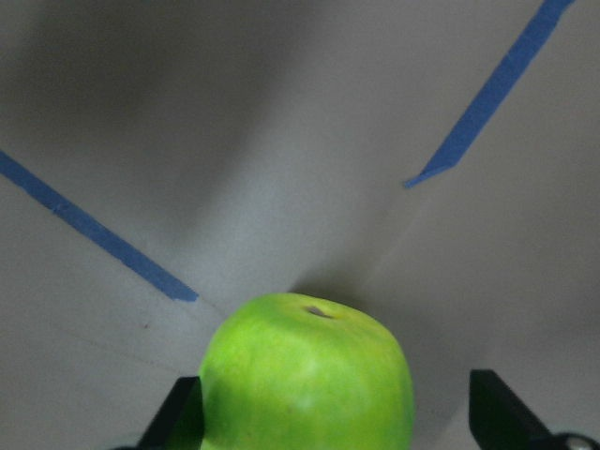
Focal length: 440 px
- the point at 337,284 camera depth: 8 inches
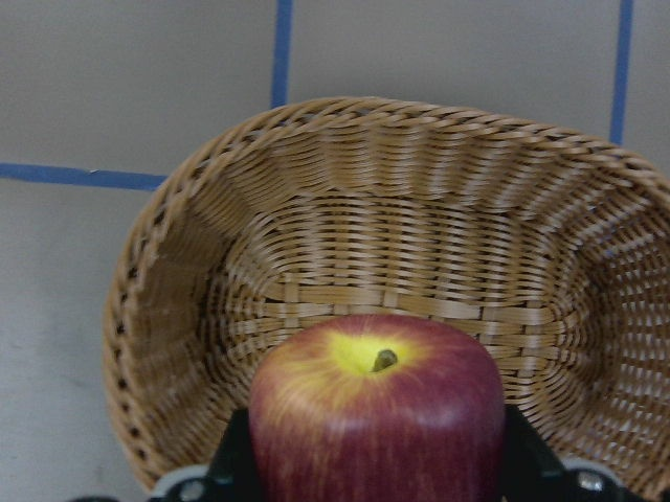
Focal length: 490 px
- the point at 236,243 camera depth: 11 inches
